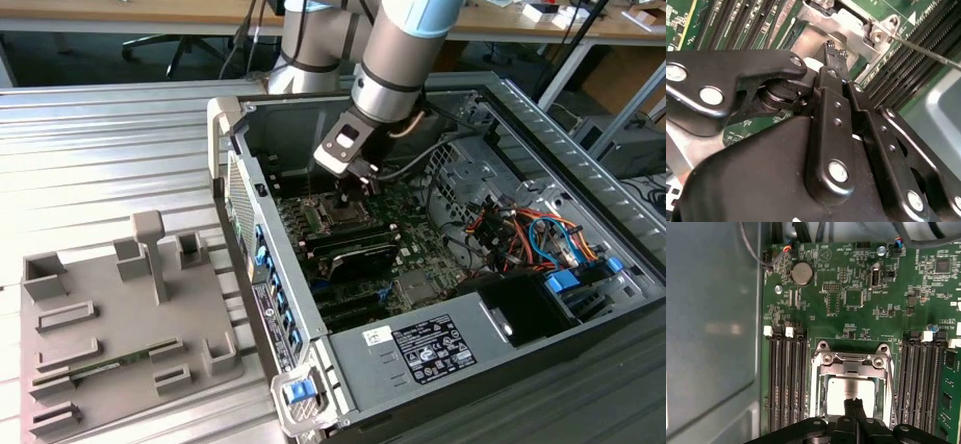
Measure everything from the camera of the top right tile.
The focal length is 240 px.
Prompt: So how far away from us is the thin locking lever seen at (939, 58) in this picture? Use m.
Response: 0.116 meters

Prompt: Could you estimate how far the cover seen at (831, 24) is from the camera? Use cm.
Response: 14.7 centimeters

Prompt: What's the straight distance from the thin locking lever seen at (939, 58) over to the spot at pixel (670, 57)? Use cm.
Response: 11.6 centimeters

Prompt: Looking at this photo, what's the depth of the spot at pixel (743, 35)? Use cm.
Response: 15.2 centimeters

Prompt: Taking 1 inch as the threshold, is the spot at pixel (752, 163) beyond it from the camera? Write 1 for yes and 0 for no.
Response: 1

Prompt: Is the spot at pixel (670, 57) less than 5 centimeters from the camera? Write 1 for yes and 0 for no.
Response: 0

